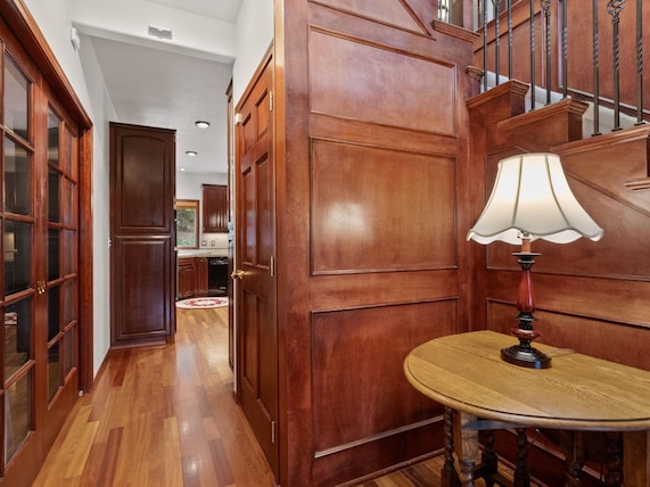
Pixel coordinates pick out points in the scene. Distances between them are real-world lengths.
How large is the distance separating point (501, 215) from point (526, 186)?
124 millimetres

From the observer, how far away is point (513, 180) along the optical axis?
1.15 meters

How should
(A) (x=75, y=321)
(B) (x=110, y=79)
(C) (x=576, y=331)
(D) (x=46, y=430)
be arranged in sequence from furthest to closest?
(B) (x=110, y=79) → (A) (x=75, y=321) → (D) (x=46, y=430) → (C) (x=576, y=331)

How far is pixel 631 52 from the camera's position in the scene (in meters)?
1.98

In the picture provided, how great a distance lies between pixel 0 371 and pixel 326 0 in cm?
206

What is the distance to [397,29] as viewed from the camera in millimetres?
1699

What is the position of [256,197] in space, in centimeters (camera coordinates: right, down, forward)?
(-40, -27, 195)

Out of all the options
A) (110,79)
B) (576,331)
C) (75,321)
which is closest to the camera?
(576,331)

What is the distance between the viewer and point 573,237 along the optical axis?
1211 millimetres

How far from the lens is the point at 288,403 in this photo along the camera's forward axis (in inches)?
57.7

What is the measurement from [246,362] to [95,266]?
61.5 inches

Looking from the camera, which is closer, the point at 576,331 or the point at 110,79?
the point at 576,331

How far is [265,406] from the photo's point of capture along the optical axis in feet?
5.87

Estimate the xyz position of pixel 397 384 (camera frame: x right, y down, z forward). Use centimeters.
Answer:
(36, 69, 169)

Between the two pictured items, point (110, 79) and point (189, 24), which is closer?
point (189, 24)

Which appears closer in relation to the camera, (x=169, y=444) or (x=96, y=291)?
(x=169, y=444)

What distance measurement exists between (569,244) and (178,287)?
6191 mm

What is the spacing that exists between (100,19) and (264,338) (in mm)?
2276

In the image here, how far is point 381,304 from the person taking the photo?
166 centimetres

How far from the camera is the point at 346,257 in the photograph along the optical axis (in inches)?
62.4

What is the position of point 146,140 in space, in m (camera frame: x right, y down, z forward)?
(-1.94, -1.11, 3.62)

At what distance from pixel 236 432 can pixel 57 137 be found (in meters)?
2.06

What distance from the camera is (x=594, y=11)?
1.37 meters
